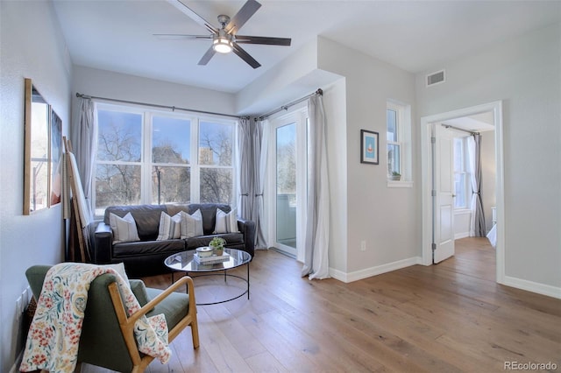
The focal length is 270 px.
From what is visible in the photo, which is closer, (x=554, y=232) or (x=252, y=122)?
(x=554, y=232)

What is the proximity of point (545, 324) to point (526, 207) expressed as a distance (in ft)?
4.43

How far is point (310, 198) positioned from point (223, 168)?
2.23 m

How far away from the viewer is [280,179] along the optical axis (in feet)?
16.4

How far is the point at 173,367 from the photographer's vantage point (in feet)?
5.83

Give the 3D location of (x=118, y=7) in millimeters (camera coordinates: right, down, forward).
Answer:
(-1567, -1737, 2633)

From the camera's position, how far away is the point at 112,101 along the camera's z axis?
4082mm

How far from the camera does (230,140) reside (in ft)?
17.3

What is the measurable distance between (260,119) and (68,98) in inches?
114

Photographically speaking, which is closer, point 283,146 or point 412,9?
point 412,9

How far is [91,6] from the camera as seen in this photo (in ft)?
8.57

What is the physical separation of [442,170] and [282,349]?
3716 mm

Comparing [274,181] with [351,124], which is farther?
[274,181]

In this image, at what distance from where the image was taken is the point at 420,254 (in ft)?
13.6

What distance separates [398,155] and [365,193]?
1125 mm

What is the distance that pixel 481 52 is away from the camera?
3.45 m

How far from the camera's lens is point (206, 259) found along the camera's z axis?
9.16 feet

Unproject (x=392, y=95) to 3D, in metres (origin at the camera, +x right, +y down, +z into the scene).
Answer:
(1.61, -1.32, 3.92)

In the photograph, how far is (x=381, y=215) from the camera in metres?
3.73

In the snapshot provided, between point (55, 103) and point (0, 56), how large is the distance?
5.01 feet

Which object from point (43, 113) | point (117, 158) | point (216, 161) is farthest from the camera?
point (216, 161)

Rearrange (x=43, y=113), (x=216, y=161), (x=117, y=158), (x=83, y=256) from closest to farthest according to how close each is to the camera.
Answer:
1. (x=43, y=113)
2. (x=83, y=256)
3. (x=117, y=158)
4. (x=216, y=161)

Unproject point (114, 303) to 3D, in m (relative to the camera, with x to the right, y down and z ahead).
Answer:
(-0.79, 0.56, 1.29)
